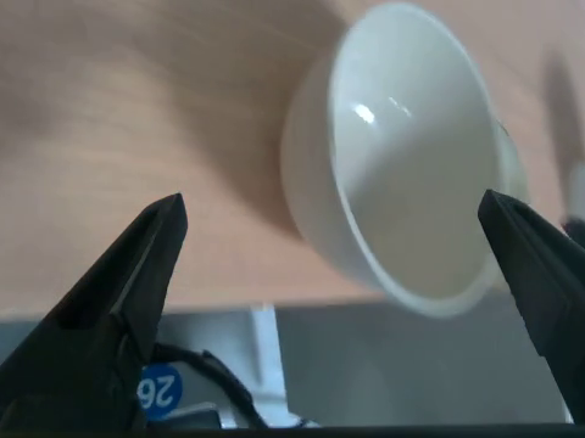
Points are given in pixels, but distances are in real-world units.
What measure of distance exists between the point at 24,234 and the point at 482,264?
185mm

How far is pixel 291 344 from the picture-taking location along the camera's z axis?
98.8cm

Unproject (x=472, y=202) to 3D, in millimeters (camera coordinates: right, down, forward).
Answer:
(98, -9, 214)

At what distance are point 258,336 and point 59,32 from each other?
1.05m

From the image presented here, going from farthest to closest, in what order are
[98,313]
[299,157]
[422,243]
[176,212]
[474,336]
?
[474,336], [422,243], [299,157], [176,212], [98,313]

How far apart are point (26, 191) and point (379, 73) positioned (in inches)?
6.52

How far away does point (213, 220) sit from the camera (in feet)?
0.56

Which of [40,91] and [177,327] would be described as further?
[177,327]

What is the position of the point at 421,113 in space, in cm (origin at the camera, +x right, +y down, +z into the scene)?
(7.3, -6.0, 22.4)

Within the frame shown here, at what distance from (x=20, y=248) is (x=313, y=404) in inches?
36.77

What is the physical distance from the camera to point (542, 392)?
0.53 m

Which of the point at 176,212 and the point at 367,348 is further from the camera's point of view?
the point at 367,348

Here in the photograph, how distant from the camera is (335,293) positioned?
0.702ft

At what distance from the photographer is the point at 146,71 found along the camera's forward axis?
0.517ft

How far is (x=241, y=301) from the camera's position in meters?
0.17

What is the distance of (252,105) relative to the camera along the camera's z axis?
190 millimetres

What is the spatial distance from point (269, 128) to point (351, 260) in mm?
80

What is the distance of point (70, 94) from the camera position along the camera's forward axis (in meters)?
0.14

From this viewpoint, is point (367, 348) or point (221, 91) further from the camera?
point (367, 348)

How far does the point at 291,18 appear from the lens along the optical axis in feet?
0.70

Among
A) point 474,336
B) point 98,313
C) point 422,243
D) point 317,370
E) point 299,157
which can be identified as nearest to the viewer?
point 98,313

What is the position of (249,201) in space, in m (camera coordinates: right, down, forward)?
(-0.020, -0.008, 0.182)

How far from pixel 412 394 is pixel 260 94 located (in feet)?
2.23
